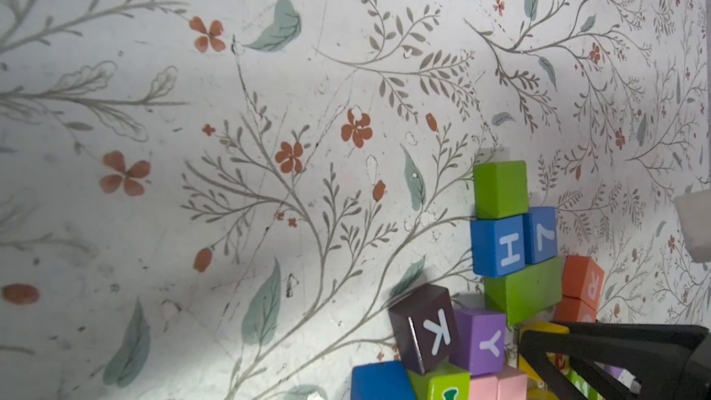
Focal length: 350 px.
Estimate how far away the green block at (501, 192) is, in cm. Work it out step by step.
Actual size ≈ 3.0 cm
Edges: (499, 162), (503, 217)
Size in the image = √((503 − 499)² + (217 − 162)²) = 55 px
Depth = focal length × actual size ÷ size in the image = 350 × 3.0 ÷ 55 = 19.1 cm
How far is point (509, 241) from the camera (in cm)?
20.8
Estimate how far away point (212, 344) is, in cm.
13.4
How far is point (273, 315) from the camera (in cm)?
14.7
